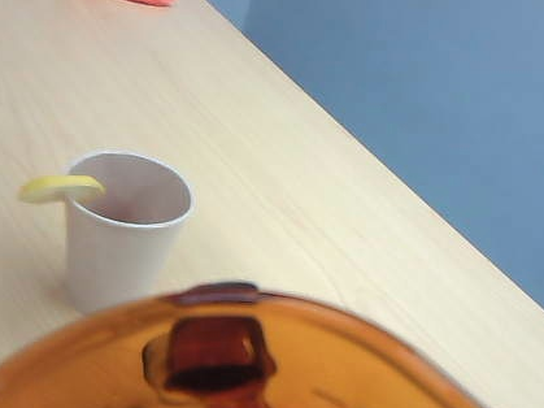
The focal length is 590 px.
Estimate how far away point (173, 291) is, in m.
0.44
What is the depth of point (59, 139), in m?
0.52
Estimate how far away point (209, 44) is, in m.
0.79
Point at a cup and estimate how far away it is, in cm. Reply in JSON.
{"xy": [120, 233], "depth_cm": 33.4}
